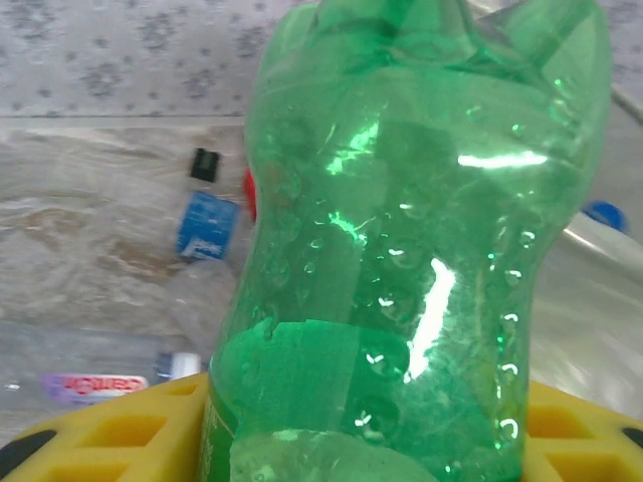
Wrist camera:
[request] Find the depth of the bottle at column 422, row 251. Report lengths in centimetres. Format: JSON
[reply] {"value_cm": 6}
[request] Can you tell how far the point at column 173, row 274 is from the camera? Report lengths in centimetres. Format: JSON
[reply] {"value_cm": 38}
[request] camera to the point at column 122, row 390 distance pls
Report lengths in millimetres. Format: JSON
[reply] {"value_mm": 263}
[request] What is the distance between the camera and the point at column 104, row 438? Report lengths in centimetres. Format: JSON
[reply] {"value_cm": 7}
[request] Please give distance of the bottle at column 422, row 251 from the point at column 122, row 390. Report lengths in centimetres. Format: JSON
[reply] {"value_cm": 27}
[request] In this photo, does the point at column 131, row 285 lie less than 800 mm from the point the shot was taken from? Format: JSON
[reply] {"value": true}
